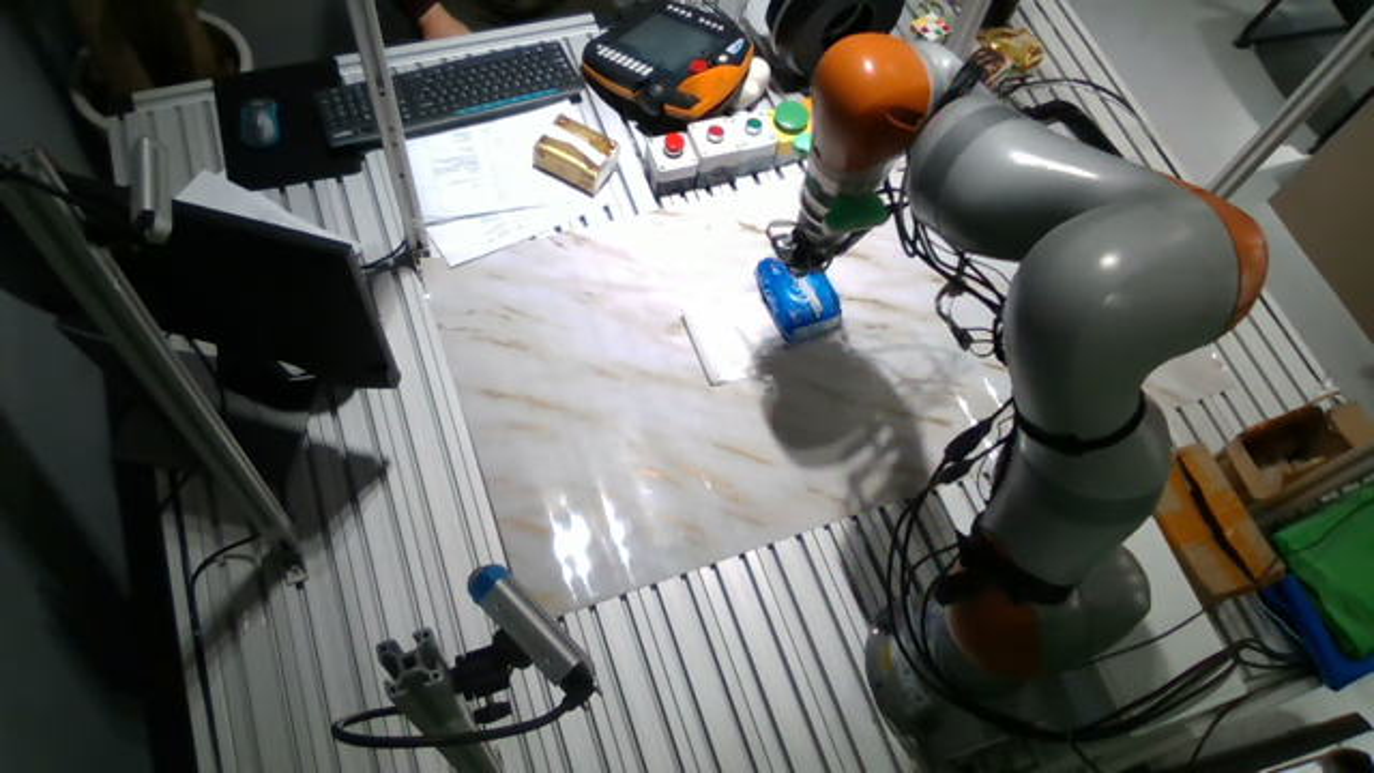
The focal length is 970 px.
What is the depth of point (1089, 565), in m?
0.900
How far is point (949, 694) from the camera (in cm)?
115.8
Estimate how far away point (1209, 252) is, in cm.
73.9
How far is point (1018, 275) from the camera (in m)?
0.779
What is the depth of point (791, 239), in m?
1.308
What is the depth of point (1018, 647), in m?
0.947
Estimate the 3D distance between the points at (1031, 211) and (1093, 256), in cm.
13.6
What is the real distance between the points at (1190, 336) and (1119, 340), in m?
0.064
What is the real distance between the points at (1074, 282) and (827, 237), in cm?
55.5
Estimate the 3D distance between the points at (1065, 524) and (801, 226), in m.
0.560
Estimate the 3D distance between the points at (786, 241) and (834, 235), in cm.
7.3
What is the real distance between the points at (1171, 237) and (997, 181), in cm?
16.8
